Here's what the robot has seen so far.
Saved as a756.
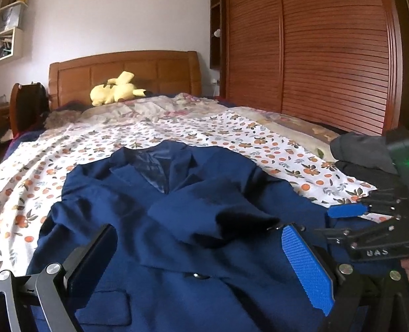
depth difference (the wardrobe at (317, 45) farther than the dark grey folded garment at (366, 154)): 42.9 cm
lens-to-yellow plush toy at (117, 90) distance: 150.6 cm
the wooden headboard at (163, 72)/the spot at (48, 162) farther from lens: the wooden headboard at (163, 72)
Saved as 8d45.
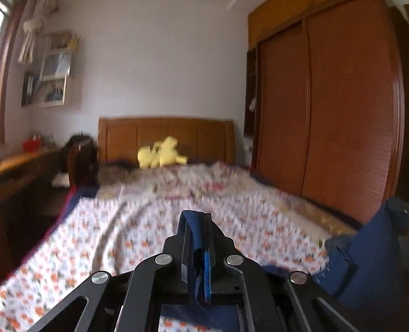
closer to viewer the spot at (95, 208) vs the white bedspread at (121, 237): the white bedspread at (121, 237)
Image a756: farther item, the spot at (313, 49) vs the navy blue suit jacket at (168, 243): the spot at (313, 49)
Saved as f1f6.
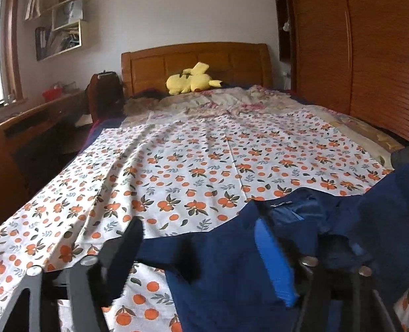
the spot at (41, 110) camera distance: 110.8 cm
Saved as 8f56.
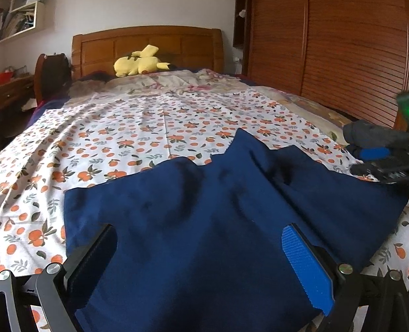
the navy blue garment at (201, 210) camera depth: 28.8 cm
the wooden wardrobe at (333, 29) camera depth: 74.6 cm
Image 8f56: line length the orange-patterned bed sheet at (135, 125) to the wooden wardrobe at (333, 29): 111.6 cm
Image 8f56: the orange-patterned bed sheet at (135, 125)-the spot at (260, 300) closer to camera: the spot at (260, 300)
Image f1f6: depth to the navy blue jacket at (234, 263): 29.2 cm
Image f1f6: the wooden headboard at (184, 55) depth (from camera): 176.8 cm
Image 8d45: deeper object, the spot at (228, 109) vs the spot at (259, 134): the spot at (228, 109)
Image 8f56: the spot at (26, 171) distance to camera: 34.6 cm
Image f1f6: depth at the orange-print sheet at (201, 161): 66.2 cm
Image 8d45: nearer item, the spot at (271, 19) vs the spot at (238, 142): the spot at (271, 19)
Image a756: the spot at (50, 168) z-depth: 49.2 cm
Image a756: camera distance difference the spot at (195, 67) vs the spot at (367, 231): 178.8 cm
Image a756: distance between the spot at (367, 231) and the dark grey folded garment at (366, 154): 33.0 cm
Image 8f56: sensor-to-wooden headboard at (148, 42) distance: 161.8 cm
